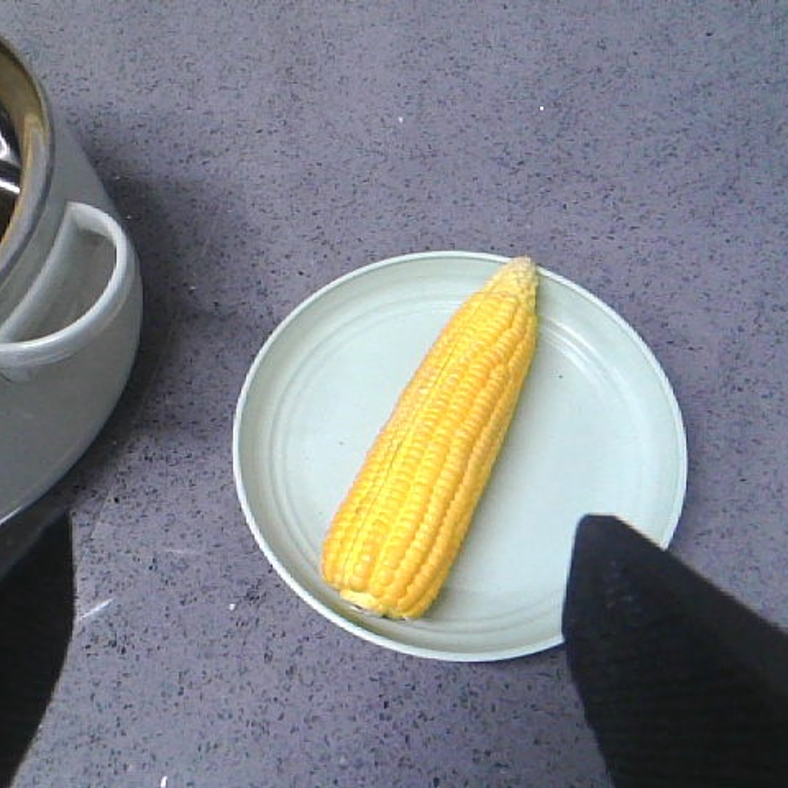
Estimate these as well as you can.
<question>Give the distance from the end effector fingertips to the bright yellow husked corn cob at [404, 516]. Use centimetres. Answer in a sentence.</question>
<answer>From the fingertips, the distance to the bright yellow husked corn cob at [404, 516] comes to 20.9 centimetres.</answer>
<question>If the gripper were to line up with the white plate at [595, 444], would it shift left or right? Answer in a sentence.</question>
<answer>To bring the tool in line with the white plate at [595, 444], nudge it right.</answer>
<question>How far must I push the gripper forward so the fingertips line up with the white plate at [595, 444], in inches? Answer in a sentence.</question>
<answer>Along where the gripper points, the separation between its tips and the white plate at [595, 444] is 9.1 inches.</answer>
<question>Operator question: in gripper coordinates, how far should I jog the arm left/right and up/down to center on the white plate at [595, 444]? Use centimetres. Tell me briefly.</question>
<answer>Go 12.3 centimetres to the right and 9.4 centimetres down.</answer>
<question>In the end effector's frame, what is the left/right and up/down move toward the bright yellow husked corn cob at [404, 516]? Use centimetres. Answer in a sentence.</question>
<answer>It's 3.3 centimetres to the right and 10.1 centimetres down in the gripper's frame.</answer>
